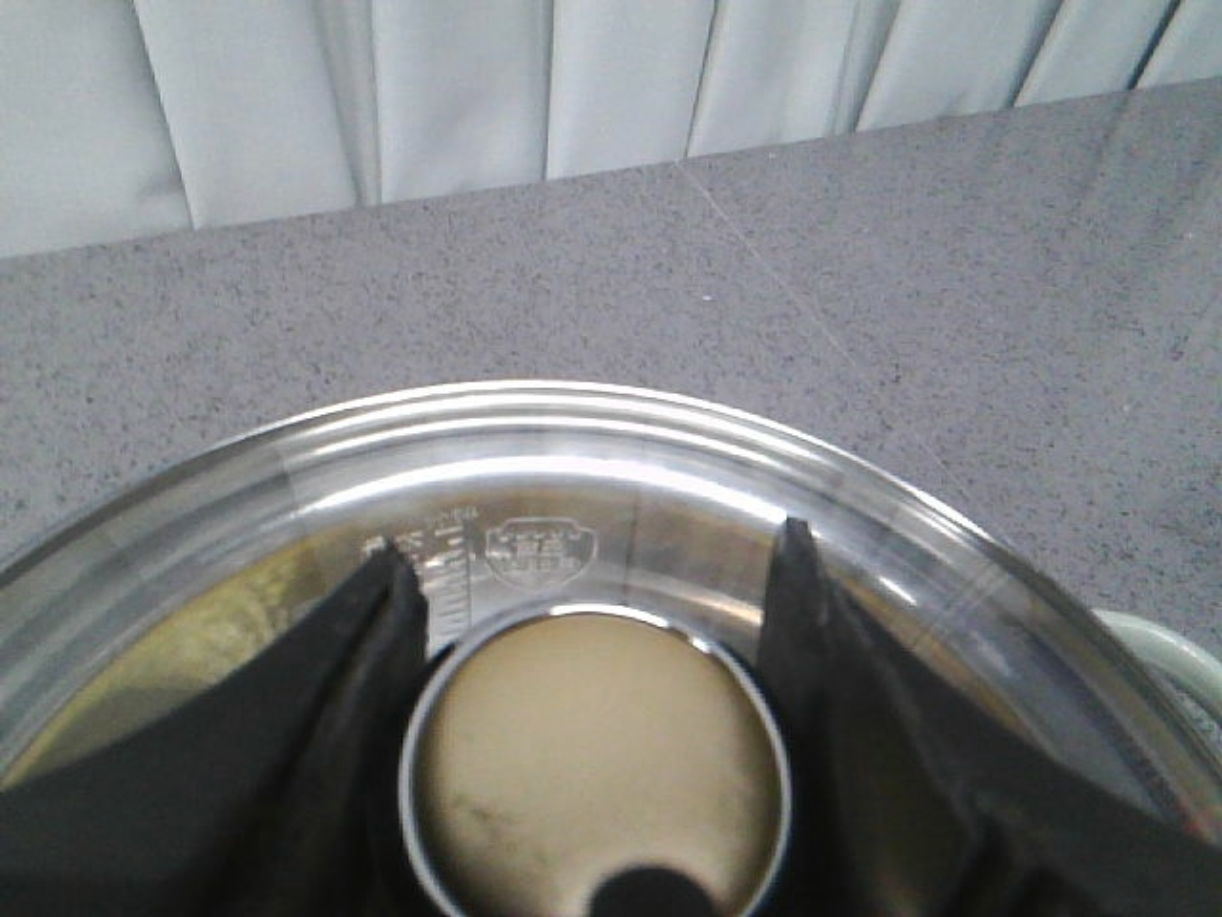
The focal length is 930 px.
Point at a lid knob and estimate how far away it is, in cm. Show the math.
Location: (594, 767)
Endpoints: (401, 760), (787, 760)
Span in the image = 787 - 401 = 386 px
Physical span ≈ 4.0 cm
Distance = focal length * physical span / span in the image = 930 * 4.0 / 386 = 9.6 cm
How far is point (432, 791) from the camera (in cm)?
9.5
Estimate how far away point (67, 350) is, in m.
0.407
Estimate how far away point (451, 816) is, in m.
0.093
